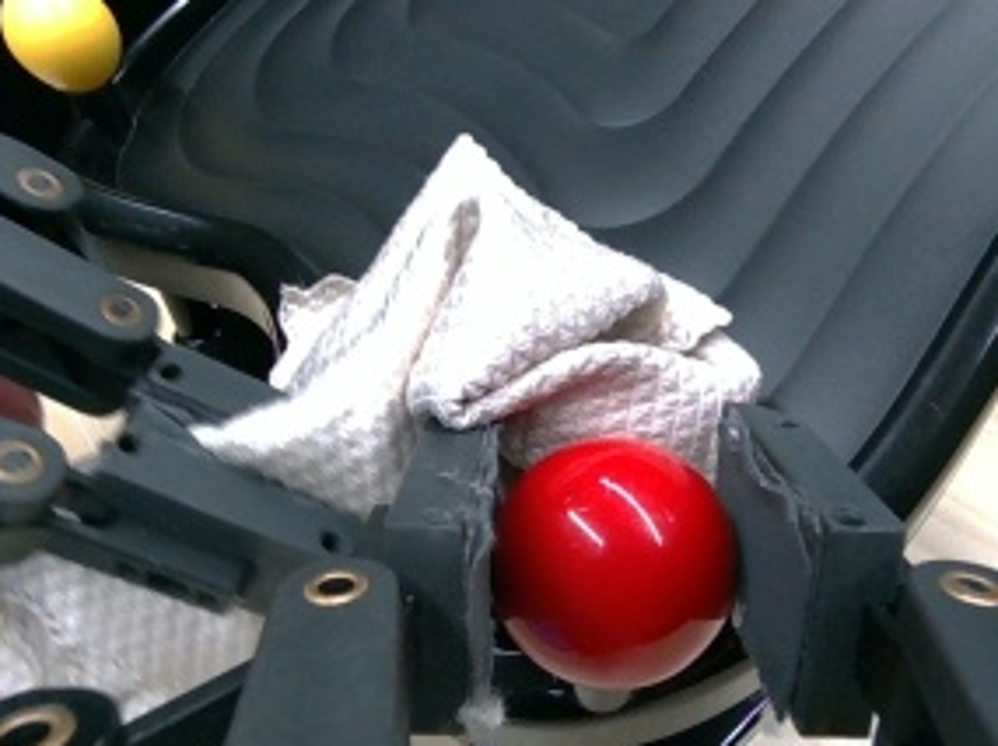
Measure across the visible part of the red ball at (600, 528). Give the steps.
Actual size ≈ 2.8 cm
Endpoints: (571, 447), (656, 680)
Size in the image = √((656 - 571)² + (680 - 447)²) = 248 px
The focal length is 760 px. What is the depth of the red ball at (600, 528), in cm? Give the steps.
Depth = focal length · actual size / size in the image = 760 · 2.8 / 248 = 8.6 cm
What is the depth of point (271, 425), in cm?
9.4
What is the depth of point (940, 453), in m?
0.12
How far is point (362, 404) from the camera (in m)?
0.10
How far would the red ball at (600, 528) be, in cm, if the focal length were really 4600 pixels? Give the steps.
Depth = focal length · actual size / size in the image = 4600 · 2.8 / 248 = 51.9 cm
